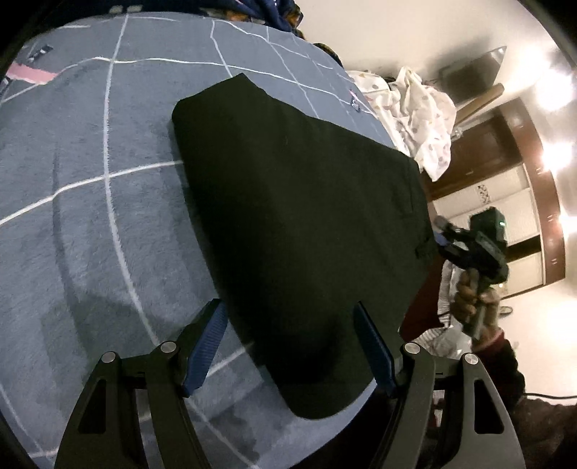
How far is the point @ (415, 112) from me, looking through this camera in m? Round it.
0.76m
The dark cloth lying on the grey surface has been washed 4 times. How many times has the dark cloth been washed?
The dark cloth has been washed 4 times.
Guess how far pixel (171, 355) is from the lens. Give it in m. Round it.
0.06m
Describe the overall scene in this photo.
A dark piece of cloth lies on a grey fabric surface, with black gripper fingers reaching in from the bottom edge. At the right, a hand holds another black device near the cloth, and the blurry room behind has bright lights and white and brown furnishings.
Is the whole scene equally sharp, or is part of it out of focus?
The dark cloth and grey surface are fairly sharp, while the background at the right is blurry.
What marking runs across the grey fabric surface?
Thin white lines cross it to form a large grid pattern.
